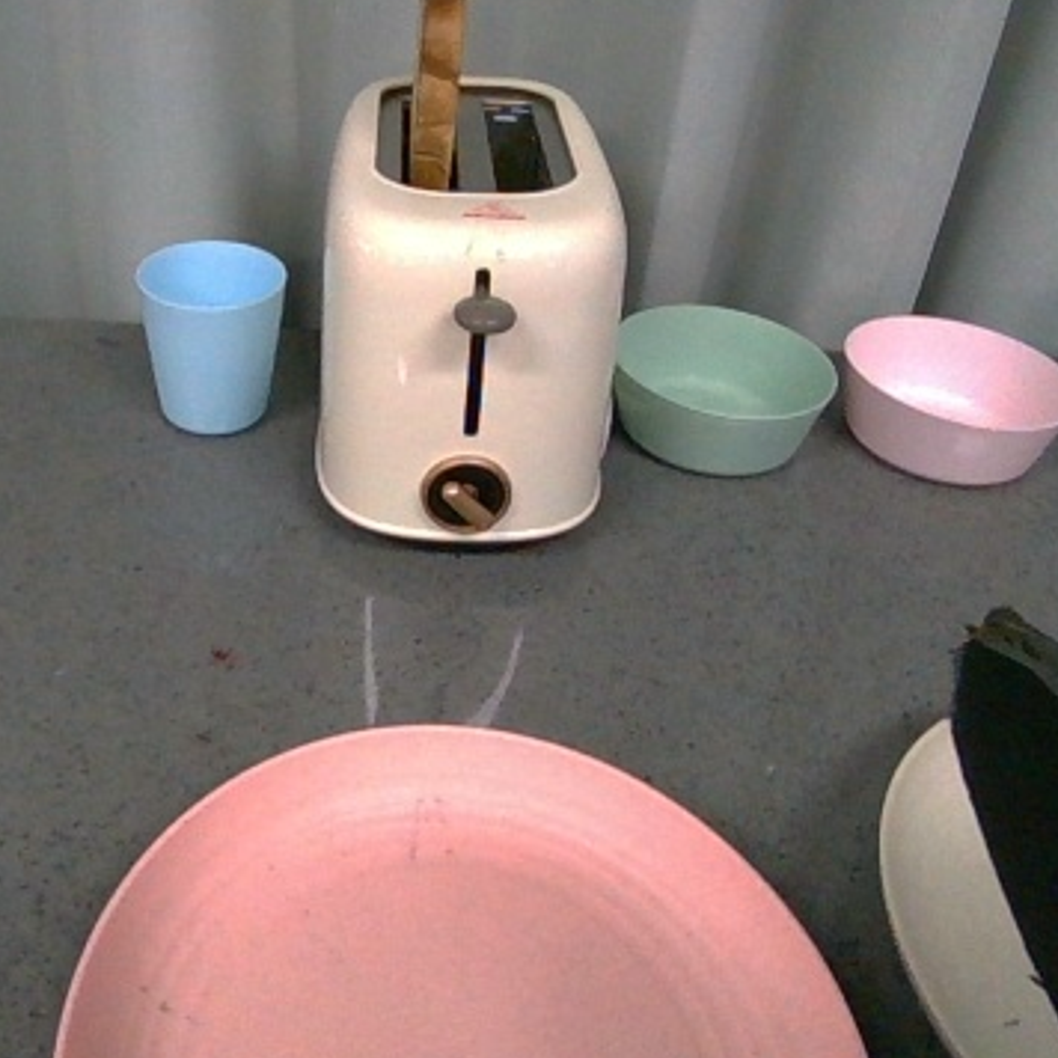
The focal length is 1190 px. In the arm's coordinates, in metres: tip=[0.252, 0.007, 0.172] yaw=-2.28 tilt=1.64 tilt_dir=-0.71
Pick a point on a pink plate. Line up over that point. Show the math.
Pink plate: at (462, 937)
Where the gripper would land: below the picture
Gap right in the picture ≈ 0.034 m
Gap up in the picture ≈ 0.192 m
Picture right, in the arm's axes = (cos(yaw), sin(yaw)) = (cos(-2.28), sin(-2.28)) = (-0.651, -0.759)
Picture up, in the arm's axes = (-sin(yaw), cos(yaw)) = (0.759, -0.651)
Move = gap right · picture right + gap up · picture up = 0.034 · (-0.651, -0.759) + 0.192 · (0.759, -0.651) = (0.124, -0.151) m
Goal = tip + move = (0.252, 0.007) + (0.124, -0.151) = (0.376, -0.144) m
Length of the move = √(0.124² + (-0.151)²) = 0.195 m
Lined up before the move (within 0.02 m)? 0.195 ≥ 0.02, so no
